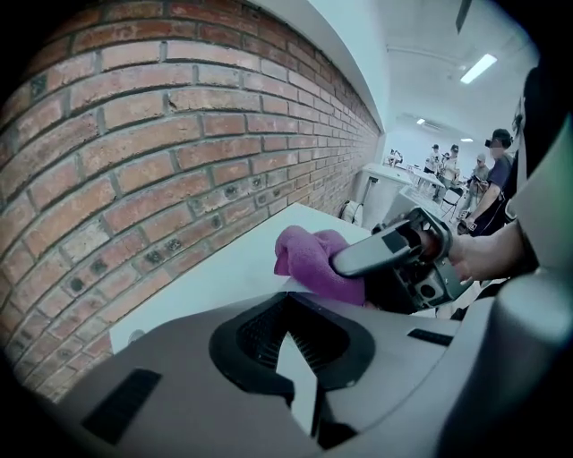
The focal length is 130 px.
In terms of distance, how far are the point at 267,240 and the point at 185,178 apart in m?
0.28

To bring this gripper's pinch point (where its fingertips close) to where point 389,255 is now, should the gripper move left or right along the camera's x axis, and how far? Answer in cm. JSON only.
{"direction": "right", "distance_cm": 8.5}

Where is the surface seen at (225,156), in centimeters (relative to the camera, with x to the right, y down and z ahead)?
(-14.6, -17.4, 29.3)

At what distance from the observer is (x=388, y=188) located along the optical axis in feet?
4.84

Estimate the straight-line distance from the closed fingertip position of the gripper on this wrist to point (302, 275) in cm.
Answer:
1.5

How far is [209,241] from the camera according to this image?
0.34 m

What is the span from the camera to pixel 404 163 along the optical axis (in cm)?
255.0

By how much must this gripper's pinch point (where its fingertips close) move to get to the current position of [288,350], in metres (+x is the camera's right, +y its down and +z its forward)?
(-0.001, 0.168, 0.084)

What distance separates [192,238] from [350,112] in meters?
1.27

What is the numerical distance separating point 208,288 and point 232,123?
40.6 centimetres

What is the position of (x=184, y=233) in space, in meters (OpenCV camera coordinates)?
(-0.241, 0.012, 0.282)

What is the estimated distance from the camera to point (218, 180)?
0.31 m

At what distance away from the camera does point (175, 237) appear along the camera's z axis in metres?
0.27

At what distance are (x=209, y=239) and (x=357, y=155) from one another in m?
1.68

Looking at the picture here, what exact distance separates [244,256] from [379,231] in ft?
1.09

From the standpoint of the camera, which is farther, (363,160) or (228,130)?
(363,160)

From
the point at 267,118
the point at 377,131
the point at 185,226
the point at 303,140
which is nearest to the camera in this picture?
the point at 185,226

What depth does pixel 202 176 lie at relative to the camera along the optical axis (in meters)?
0.27

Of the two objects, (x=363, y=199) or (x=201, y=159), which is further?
(x=363, y=199)

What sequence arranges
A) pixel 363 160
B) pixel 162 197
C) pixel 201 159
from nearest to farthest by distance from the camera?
pixel 162 197
pixel 201 159
pixel 363 160

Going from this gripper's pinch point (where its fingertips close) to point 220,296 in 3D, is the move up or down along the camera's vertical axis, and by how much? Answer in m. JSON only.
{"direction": "down", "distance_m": 0.106}

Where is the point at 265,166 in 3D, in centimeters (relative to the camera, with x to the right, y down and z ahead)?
(-6.3, -19.6, 40.8)

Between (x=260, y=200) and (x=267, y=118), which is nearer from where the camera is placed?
(x=267, y=118)

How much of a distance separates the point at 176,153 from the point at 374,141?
127.56 inches

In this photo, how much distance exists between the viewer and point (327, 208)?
3.512 ft

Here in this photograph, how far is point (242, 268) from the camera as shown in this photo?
34.3 cm

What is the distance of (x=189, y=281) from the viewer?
0.30 meters
